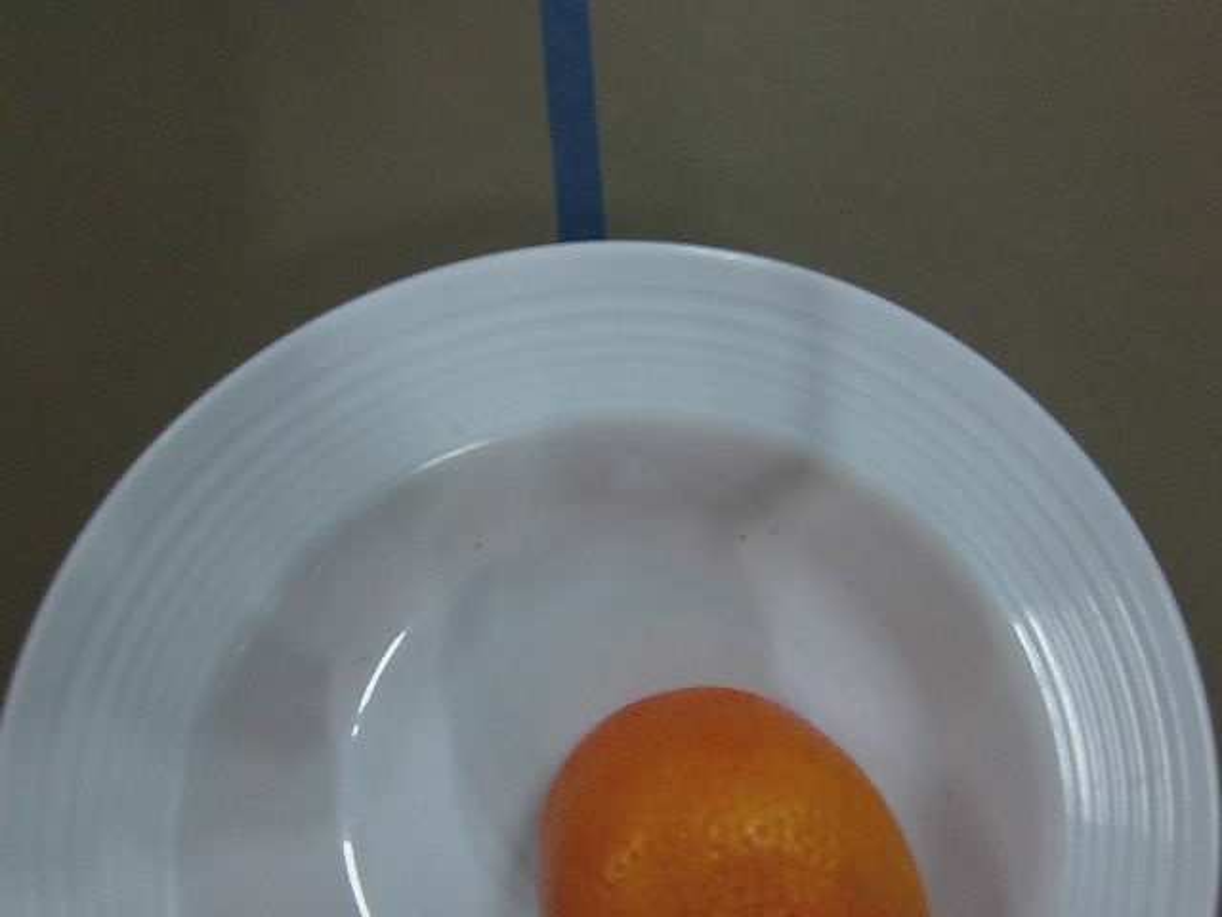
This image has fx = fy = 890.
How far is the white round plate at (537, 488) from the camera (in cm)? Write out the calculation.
Physical span ≈ 19.4 cm
Opposite edges: (56, 579), (1161, 579)
Span in pixels = 1161 − 56 = 1105 px
Depth = focal length × physical span / span in pixels = 890 × 19.4 / 1105 = 15.6 cm
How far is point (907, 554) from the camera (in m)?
0.17
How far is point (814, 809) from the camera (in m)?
0.15
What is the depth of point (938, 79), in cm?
19.6
